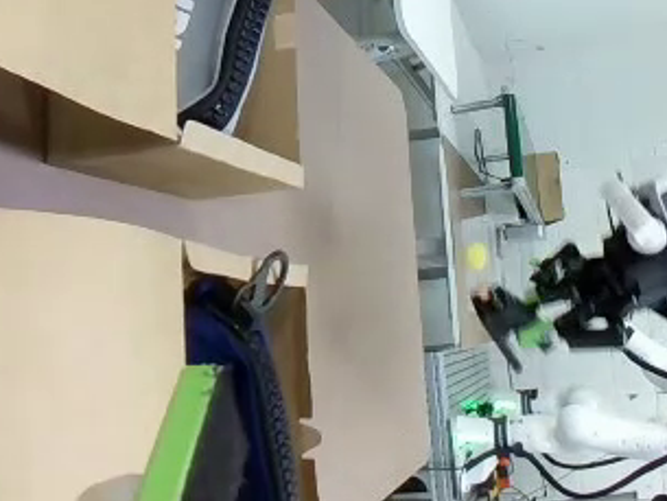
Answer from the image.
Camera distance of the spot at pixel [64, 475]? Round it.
30 centimetres.

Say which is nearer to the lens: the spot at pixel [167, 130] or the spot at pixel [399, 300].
The spot at pixel [167, 130].

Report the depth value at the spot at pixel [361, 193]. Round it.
100 centimetres.

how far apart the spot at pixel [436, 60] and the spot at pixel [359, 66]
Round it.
70 centimetres.

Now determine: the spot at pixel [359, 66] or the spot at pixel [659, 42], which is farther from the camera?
The spot at pixel [659, 42].

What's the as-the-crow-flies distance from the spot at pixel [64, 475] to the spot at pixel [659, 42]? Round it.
382 centimetres.

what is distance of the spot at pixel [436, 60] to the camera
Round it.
169 centimetres.

